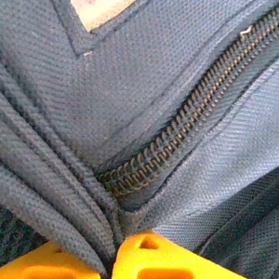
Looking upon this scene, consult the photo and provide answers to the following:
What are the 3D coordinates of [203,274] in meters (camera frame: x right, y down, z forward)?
(0.012, 0.025, 0.071)

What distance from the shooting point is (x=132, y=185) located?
0.092 meters

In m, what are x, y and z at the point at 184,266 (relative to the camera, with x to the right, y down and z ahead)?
(0.009, 0.025, 0.074)

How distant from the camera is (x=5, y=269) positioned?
2.80 inches

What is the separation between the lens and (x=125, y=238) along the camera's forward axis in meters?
0.088

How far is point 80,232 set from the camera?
78 millimetres

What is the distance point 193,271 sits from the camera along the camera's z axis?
2.83 inches

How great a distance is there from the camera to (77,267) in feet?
0.239

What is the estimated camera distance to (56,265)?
2.90 inches

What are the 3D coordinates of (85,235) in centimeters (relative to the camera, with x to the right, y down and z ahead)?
(-1.2, 2.0, 7.8)

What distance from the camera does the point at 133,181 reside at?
9.2cm

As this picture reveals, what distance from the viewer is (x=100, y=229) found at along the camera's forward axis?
0.080 meters
